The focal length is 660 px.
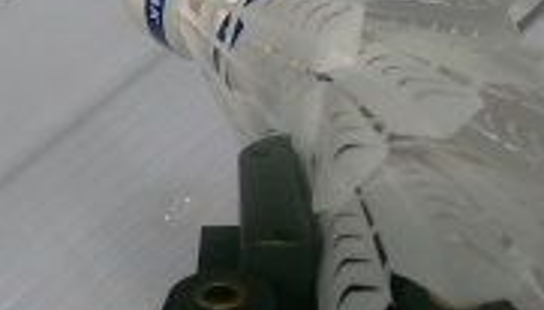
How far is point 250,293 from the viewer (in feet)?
0.238

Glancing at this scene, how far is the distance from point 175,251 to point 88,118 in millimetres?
84

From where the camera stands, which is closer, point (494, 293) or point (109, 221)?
point (494, 293)

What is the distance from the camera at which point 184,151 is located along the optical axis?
0.881 feet

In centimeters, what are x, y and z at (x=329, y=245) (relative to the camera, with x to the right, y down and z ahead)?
(0.7, 1.2, 8.5)

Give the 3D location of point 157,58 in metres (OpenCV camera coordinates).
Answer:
(-0.053, -0.044, 0.300)

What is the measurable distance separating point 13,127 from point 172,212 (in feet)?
0.331

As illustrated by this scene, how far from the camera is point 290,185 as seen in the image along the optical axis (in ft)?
0.306

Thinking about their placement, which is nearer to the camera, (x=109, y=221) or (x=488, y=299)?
(x=488, y=299)

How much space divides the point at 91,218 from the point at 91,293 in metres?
0.033

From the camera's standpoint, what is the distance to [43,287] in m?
0.250

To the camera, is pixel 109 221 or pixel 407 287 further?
pixel 109 221

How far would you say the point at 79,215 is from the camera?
265mm

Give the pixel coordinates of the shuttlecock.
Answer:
[395, 118]

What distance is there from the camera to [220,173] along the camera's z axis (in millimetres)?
258

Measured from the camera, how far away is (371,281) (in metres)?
0.078

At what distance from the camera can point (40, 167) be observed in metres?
0.284

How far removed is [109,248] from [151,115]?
0.062 metres
